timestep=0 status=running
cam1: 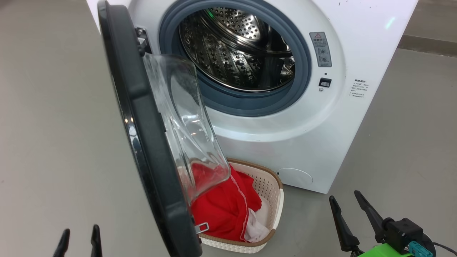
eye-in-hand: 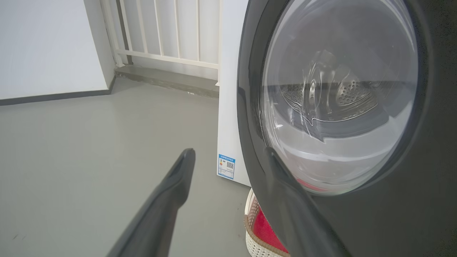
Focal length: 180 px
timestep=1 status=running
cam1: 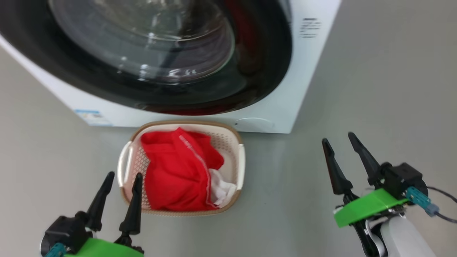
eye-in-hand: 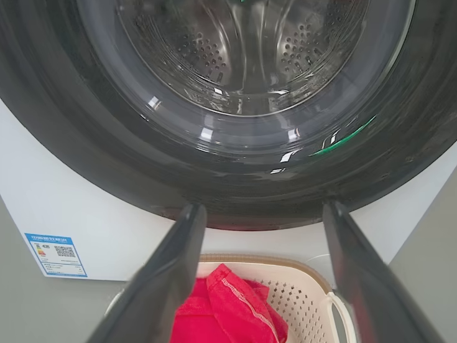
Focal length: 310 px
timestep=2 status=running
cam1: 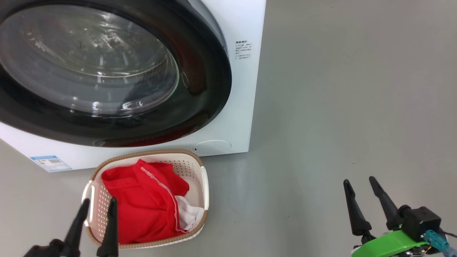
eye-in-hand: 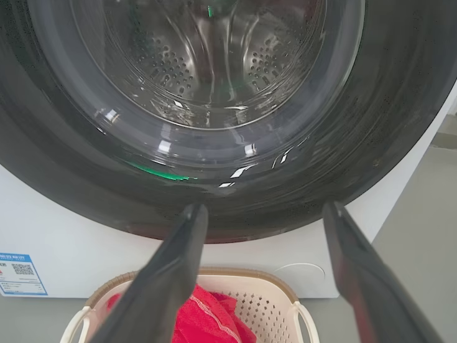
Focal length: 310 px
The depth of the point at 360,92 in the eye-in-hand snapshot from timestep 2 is 297 millimeters.
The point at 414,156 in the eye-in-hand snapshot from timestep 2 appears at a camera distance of 381 millimeters.
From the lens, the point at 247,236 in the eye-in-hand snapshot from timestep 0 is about 426 millimeters away.
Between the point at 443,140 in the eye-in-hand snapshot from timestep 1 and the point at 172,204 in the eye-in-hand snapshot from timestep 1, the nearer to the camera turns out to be the point at 443,140 in the eye-in-hand snapshot from timestep 1.
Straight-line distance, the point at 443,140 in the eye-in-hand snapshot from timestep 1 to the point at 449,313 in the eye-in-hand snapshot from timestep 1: 457 millimeters.
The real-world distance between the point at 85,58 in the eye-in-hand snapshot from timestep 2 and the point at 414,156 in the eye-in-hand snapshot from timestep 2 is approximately 417 millimeters.
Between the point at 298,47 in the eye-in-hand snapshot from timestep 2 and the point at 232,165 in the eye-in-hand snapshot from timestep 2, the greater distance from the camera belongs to the point at 232,165 in the eye-in-hand snapshot from timestep 2.
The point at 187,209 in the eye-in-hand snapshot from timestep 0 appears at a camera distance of 572 millimeters.
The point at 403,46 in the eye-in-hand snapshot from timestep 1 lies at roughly 270 millimeters from the camera.
